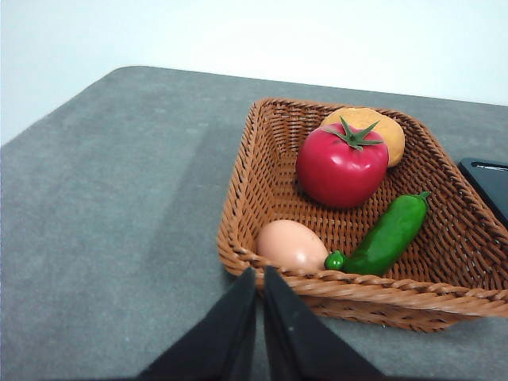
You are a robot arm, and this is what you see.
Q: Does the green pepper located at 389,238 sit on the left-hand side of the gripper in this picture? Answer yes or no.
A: no
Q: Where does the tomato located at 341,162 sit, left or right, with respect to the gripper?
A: right
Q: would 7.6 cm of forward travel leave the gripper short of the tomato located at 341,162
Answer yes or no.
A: yes
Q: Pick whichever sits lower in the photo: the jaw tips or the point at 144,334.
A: the point at 144,334
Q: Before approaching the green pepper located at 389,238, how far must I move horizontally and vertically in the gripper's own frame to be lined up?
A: right by 96 mm; down by 57 mm
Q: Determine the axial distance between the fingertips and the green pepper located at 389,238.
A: 137 mm
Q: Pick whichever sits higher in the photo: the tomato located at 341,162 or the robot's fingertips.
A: the tomato located at 341,162
